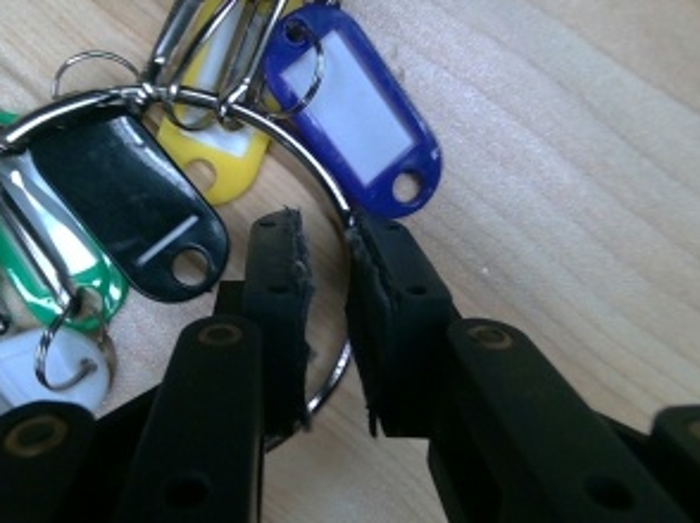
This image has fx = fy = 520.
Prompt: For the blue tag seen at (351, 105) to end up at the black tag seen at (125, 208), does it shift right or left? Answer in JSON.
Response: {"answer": "left"}

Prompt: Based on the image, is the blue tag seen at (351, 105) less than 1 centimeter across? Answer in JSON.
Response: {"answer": false}

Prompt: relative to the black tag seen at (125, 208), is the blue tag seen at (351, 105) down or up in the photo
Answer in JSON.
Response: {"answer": "up"}

